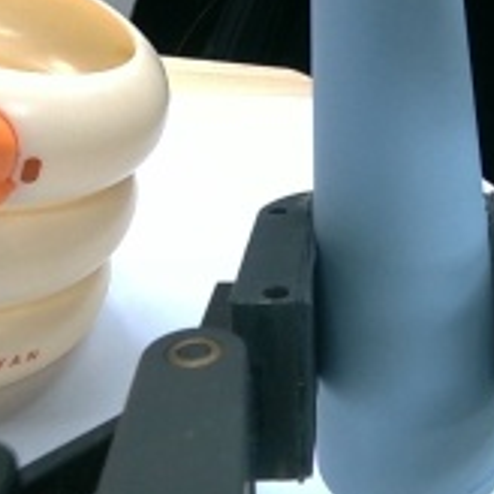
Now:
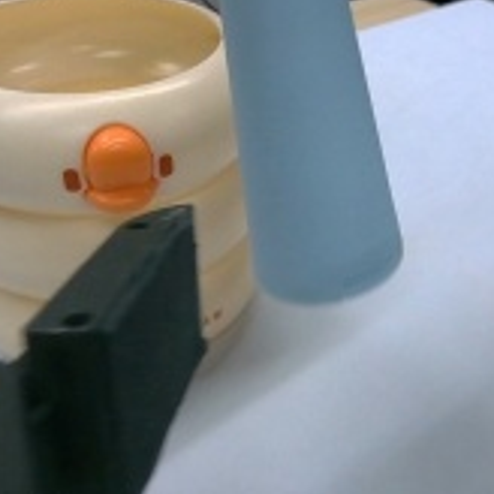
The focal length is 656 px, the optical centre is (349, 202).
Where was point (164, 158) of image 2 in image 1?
[31, 161]
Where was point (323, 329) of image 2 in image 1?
hidden
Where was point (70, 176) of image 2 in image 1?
out of view
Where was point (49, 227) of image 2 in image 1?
out of view
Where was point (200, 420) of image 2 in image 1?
out of view
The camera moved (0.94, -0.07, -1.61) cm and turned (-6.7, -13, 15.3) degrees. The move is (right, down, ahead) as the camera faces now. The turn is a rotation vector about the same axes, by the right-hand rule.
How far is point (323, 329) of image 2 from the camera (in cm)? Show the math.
In image 1: hidden, so can't triangulate
Depth by eye ~ 24.6 cm
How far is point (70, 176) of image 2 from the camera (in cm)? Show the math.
In image 1: out of view, so can't triangulate
Depth by eye ~ 16.1 cm
